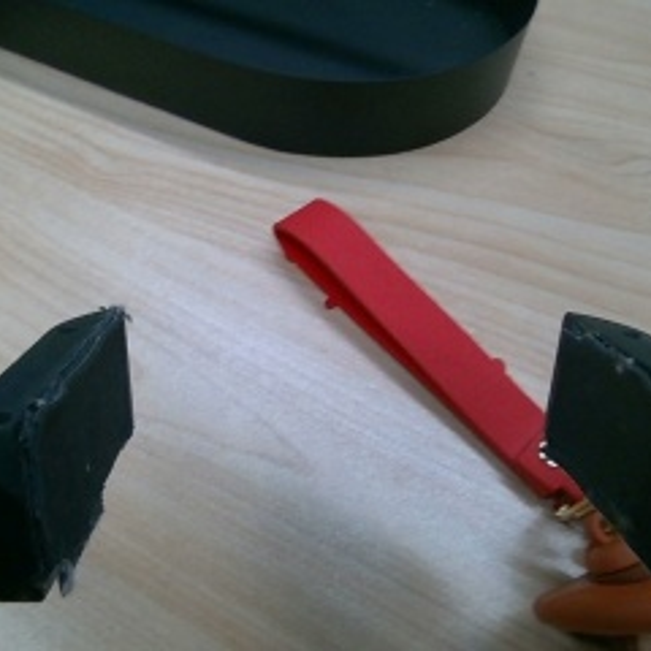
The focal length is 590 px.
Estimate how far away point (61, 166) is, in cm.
19.9
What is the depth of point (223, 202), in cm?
19.1
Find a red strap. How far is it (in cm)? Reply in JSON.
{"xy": [343, 261], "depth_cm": 16.4}
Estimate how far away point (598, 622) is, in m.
0.10
